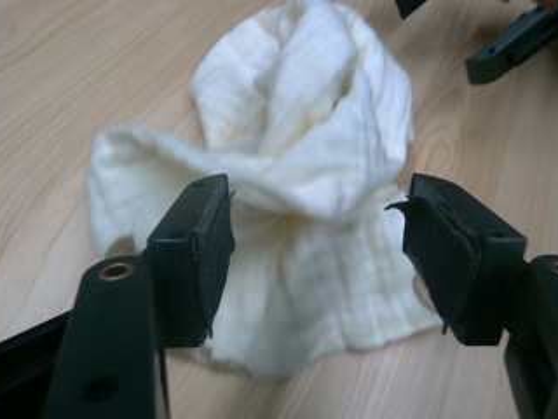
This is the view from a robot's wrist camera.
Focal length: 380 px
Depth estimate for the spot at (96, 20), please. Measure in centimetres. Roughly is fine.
about 22 centimeters

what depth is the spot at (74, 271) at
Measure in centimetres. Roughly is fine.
about 15 centimeters

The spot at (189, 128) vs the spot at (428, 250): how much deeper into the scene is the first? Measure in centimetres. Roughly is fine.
about 10 centimeters

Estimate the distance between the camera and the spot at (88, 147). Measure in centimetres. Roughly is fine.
about 18 centimeters

